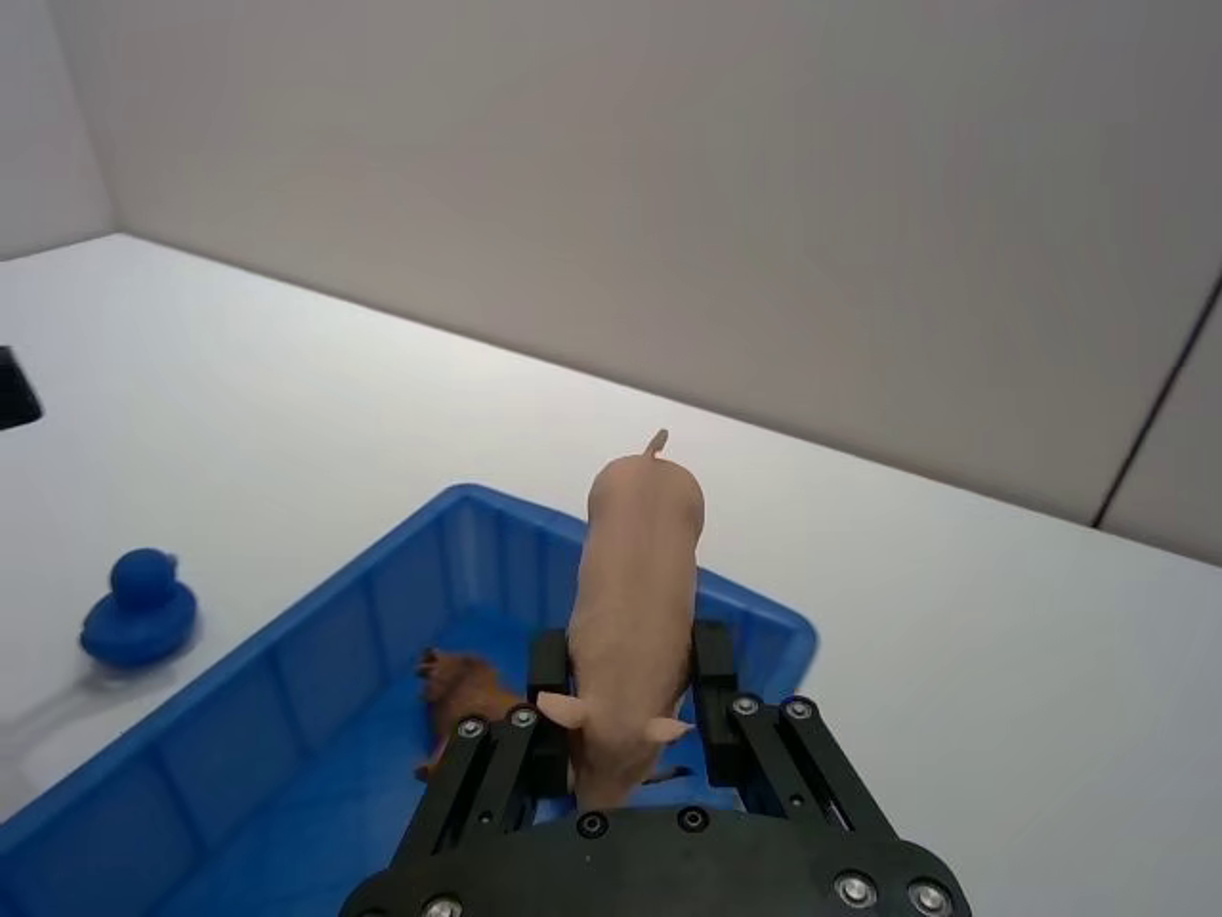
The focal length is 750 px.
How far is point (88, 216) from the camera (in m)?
0.776
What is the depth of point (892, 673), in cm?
36.6
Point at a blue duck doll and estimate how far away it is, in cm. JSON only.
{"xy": [140, 608], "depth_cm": 34.2}
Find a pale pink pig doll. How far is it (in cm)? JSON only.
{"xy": [638, 572], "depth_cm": 16.8}
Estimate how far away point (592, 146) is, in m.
0.514
